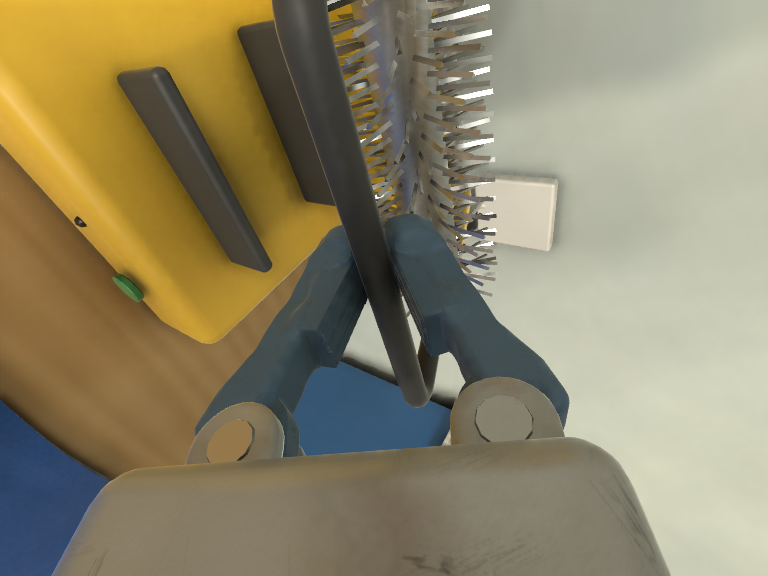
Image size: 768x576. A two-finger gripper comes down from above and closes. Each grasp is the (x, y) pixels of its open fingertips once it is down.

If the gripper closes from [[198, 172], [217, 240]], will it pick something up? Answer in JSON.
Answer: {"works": false, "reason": "too_narrow"}

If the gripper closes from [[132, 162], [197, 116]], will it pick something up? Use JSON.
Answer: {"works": true}

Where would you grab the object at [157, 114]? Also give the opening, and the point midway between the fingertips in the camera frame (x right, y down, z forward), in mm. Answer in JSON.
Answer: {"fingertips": [[123, 186], [228, 140]], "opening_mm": 55, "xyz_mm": [-94, -59, 176]}

